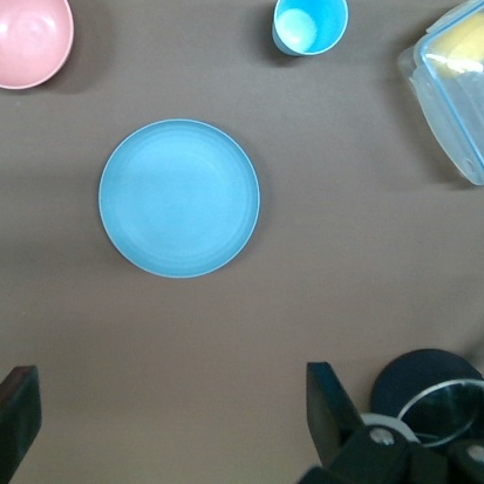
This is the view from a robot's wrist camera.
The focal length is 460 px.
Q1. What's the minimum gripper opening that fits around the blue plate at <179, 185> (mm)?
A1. ~202 mm

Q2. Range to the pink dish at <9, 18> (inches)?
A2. ~20.9 in

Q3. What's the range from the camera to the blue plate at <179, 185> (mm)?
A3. ~578 mm

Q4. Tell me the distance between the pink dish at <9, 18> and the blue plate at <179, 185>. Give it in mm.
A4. ~282 mm

